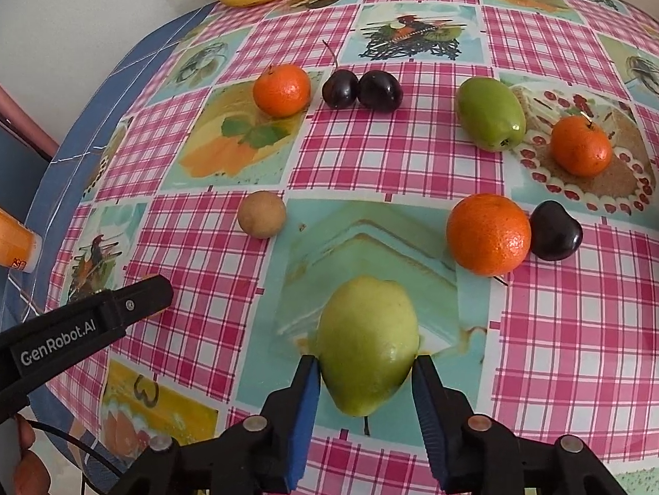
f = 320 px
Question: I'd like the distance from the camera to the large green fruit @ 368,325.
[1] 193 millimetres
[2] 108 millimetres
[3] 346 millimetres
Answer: 2

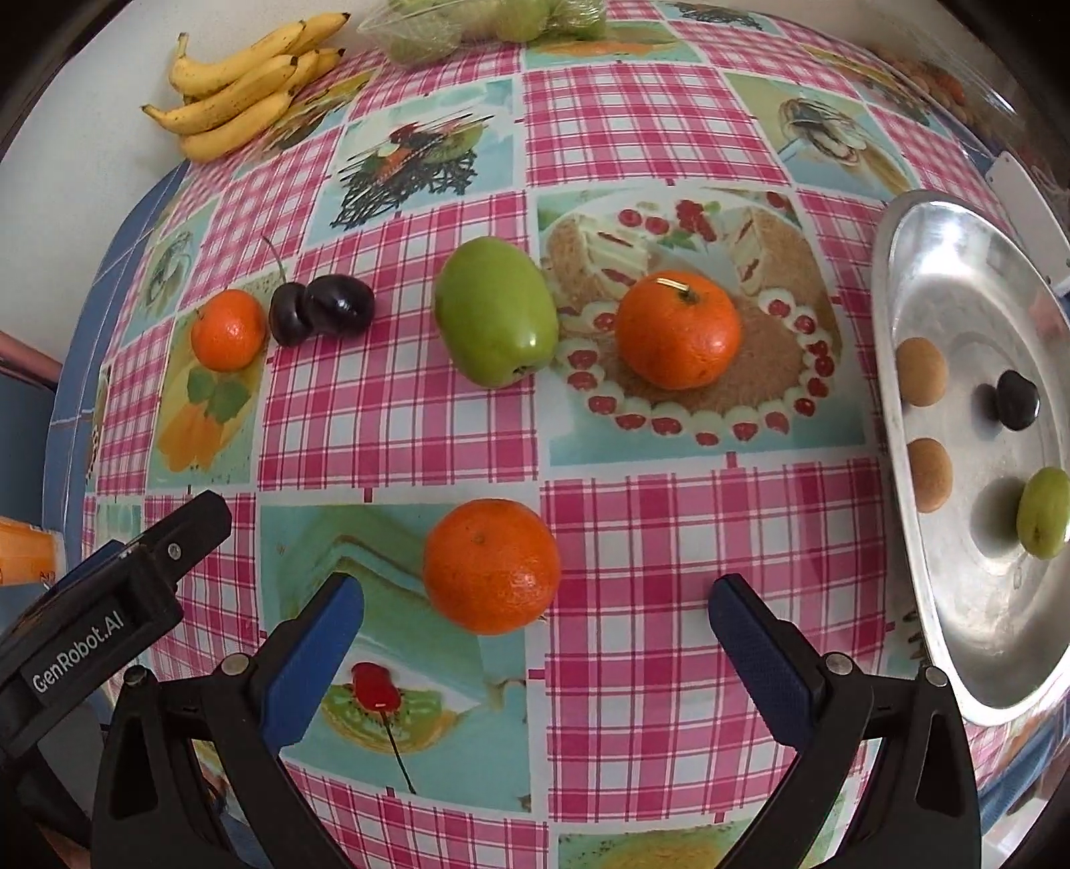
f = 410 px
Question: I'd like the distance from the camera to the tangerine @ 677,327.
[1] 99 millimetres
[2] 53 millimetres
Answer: 1

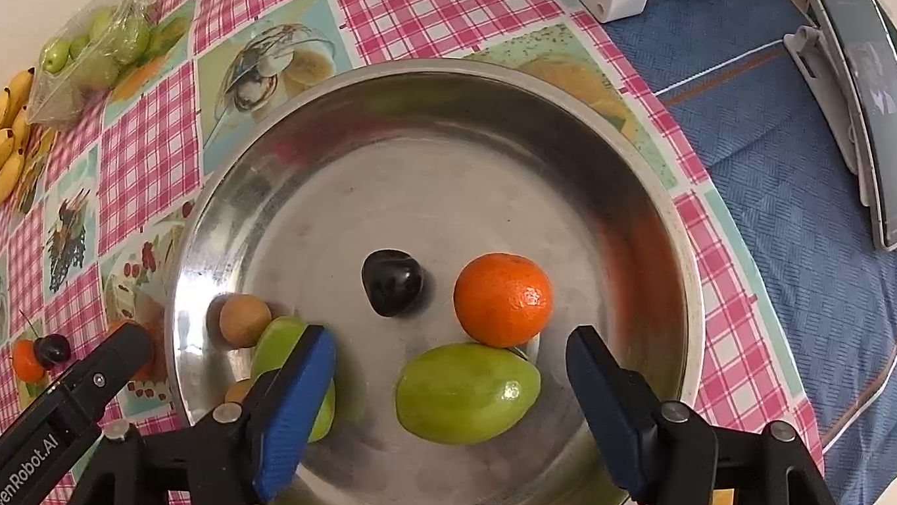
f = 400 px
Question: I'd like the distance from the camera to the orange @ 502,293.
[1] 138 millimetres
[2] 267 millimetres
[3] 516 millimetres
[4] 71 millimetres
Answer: 1

